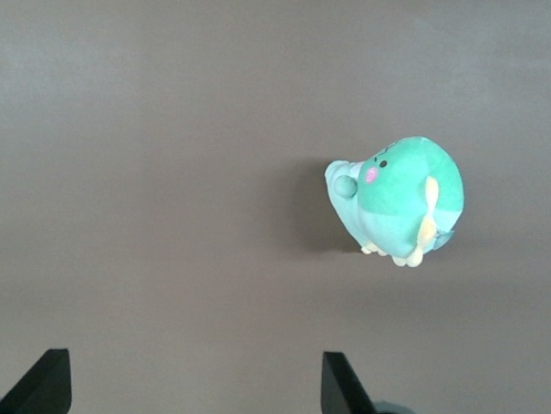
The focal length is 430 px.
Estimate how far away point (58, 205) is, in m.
0.597
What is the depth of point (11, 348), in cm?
63.4
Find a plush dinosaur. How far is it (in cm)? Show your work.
Pixel: (398, 199)
Endpoints: (383, 150), (420, 264)
Size in pixels = √((420 - 383)² + (264 - 150)²) = 120 px
Actual size ≈ 12.2 cm
Depth = focal length · actual size / size in pixels = 430 · 12.2 / 120 = 43.7 cm
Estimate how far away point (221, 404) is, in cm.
64.7
